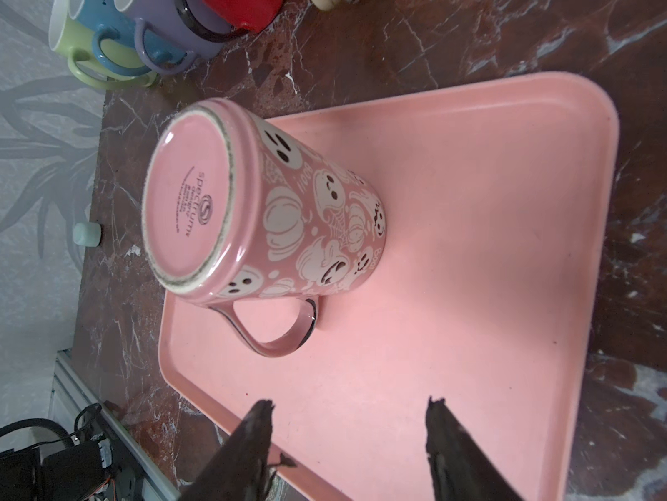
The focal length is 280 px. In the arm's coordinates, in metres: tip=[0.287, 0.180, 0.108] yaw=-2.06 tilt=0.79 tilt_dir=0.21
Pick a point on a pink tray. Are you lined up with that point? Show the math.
Pink tray: pixel (487, 162)
Spot straight below the gripper: (432, 356)
Offset right in the image ≈ 0.036 m
Offset up in the image ≈ 0.107 m
Image right, in the arm's axes = (cos(yaw), sin(yaw)) = (cos(-2.06), sin(-2.06)) = (-0.470, -0.883)
Image up, in the arm's axes = (-sin(yaw), cos(yaw)) = (0.883, -0.470)
Move = offset right × image right + offset up × image up = 0.036 × (-0.470, -0.883) + 0.107 × (0.883, -0.470) = (0.078, -0.082) m
New position = tip + move = (0.287, 0.180) + (0.078, -0.082) = (0.365, 0.098) m
Length of the move = √(0.078² + (-0.082)²) = 0.113 m
Lined up (within 0.02 m)? 0.113 ≥ 0.02, so no
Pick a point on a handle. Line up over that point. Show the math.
Handle: pixel (290, 341)
Spot straight below the gripper: (432, 356)
Offset right in the image ≈ -0.095 m
Offset up in the image ≈ 0.002 m
Image right, in the arm's axes = (cos(yaw), sin(yaw)) = (cos(-2.06), sin(-2.06)) = (-0.470, -0.883)
Image up, in the arm's axes = (-sin(yaw), cos(yaw)) = (0.883, -0.470)
Move = offset right × image right + offset up × image up = -0.095 × (-0.470, -0.883) + 0.002 × (0.883, -0.470) = (0.046, 0.083) m
New position = tip + move = (0.287, 0.180) + (0.046, 0.083) = (0.333, 0.263) m
Length of the move = √(0.046² + 0.083²) = 0.095 m
Lined up before moving (within 0.02 m)? 0.095 ≥ 0.02, so no
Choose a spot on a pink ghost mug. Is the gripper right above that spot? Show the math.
Pink ghost mug: pixel (262, 223)
Spot straight below the gripper: (432, 356)
Offset right in the image ≈ -0.032 m
Offset up in the image ≈ 0.061 m
Image right, in the arm's axes = (cos(yaw), sin(yaw)) = (cos(-2.06), sin(-2.06)) = (-0.470, -0.883)
Image up, in the arm's axes = (-sin(yaw), cos(yaw)) = (0.883, -0.470)
Move = offset right × image right + offset up × image up = -0.032 × (-0.470, -0.883) + 0.061 × (0.883, -0.470) = (0.069, 0.000) m
New position = tip + move = (0.287, 0.180) + (0.069, 0.000) = (0.356, 0.180) m
Length of the move = √(0.069² + 0.000²) = 0.069 m
Lined up (within 0.02 m)? 0.069 ≥ 0.02, so no
